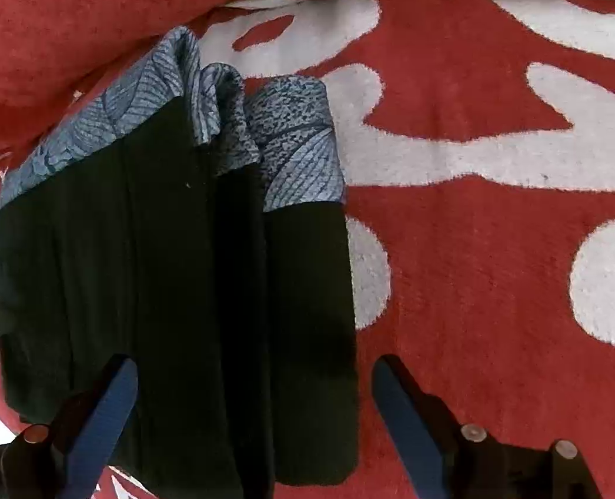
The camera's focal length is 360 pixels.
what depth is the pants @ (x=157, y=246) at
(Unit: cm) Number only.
12
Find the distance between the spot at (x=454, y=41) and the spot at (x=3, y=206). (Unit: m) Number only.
0.30
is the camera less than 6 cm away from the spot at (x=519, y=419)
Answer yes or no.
No.
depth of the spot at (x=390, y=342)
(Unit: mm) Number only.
151
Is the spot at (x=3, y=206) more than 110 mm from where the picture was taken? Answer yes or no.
Yes.
